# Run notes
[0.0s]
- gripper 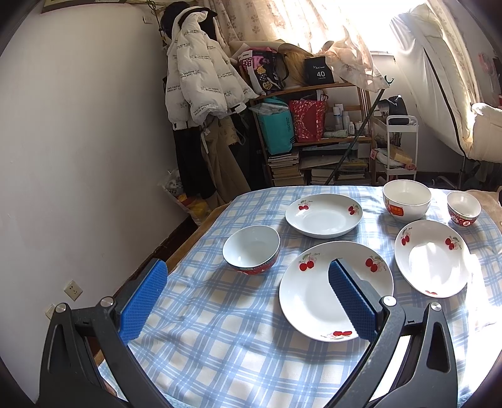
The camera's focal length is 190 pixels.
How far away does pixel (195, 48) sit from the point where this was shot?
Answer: 70.8 centimetres
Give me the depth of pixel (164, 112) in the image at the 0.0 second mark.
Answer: 114.0 centimetres
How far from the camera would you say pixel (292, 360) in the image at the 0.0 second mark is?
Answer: 20.0 centimetres
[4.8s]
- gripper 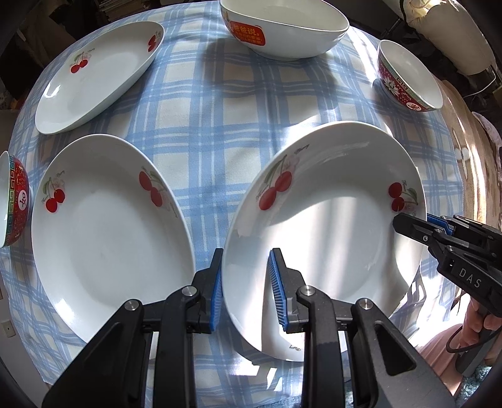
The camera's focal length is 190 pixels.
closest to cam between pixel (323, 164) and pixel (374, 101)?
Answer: pixel (323, 164)
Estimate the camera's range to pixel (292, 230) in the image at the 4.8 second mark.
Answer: 14.4 centimetres
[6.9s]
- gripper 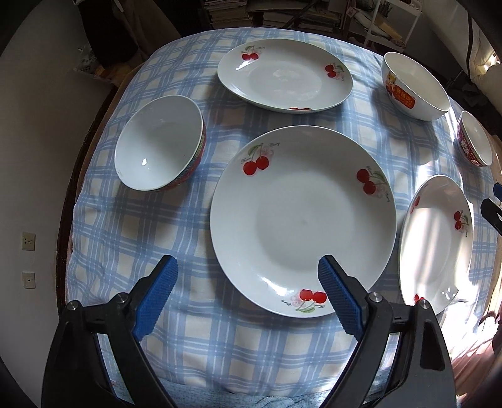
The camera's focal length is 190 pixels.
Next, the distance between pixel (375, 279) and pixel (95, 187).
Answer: 40.0 centimetres
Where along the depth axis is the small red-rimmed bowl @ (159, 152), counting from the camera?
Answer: 21.2 centimetres
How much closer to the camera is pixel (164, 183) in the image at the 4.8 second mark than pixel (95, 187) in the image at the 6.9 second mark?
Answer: 11.9 centimetres
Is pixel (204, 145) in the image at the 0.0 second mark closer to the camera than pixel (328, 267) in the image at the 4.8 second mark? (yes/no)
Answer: no
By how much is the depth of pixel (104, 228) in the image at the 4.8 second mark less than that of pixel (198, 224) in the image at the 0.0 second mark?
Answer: 115.5 centimetres
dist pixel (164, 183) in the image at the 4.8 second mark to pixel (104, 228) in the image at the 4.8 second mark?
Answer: 8.5 centimetres
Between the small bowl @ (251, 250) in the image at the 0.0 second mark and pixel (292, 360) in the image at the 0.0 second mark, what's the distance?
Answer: 23.9 centimetres
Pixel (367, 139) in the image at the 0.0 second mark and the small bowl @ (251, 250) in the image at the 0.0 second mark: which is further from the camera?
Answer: pixel (367, 139) in the image at the 0.0 second mark
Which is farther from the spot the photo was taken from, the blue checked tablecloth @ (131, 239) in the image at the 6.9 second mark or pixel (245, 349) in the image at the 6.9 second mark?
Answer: the blue checked tablecloth @ (131, 239) in the image at the 6.9 second mark
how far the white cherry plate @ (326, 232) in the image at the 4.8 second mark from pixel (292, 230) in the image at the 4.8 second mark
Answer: 3.2 centimetres
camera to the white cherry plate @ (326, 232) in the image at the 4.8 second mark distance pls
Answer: 15.1 centimetres
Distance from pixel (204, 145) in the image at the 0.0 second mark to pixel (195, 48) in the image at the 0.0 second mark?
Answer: 56.5 centimetres
